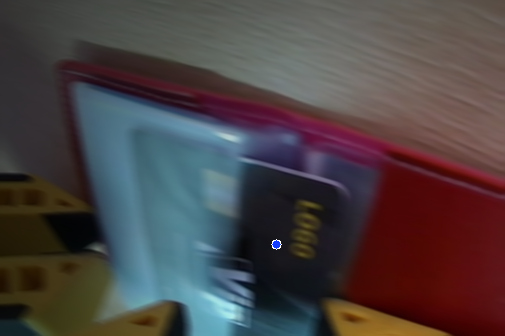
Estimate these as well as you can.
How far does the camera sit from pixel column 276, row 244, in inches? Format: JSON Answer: {"answer_in": 3.2}
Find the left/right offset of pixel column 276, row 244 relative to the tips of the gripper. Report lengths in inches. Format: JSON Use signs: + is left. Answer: {"left_in": -0.2}
